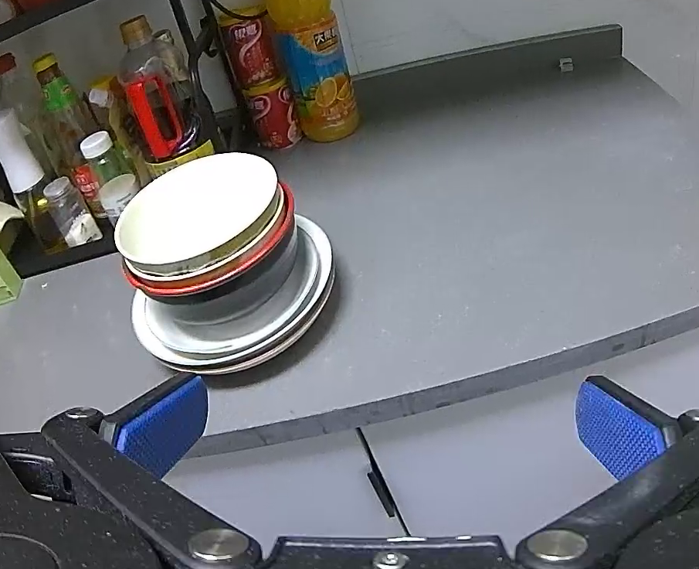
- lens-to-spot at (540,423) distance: 48.8 centimeters.
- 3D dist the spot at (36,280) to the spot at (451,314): 53.0 centimeters.
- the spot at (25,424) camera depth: 49.5 centimeters.
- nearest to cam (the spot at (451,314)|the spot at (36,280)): The spot at (451,314).
